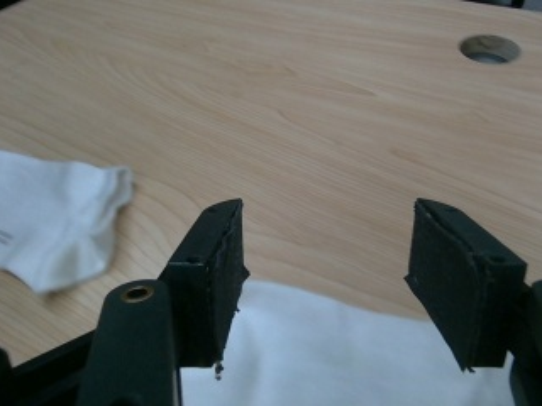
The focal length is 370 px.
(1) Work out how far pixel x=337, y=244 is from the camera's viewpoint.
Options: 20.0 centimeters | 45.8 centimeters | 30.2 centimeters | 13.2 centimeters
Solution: 20.0 centimeters
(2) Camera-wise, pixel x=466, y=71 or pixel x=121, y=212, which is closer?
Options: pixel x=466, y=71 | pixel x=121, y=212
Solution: pixel x=121, y=212
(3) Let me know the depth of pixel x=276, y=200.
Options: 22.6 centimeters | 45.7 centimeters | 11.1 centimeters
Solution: 22.6 centimeters
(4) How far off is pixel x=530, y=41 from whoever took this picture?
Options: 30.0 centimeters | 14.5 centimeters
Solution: 30.0 centimeters
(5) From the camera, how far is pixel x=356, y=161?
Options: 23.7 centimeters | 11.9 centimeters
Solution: 23.7 centimeters
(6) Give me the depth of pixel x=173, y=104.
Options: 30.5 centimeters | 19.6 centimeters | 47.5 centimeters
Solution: 30.5 centimeters
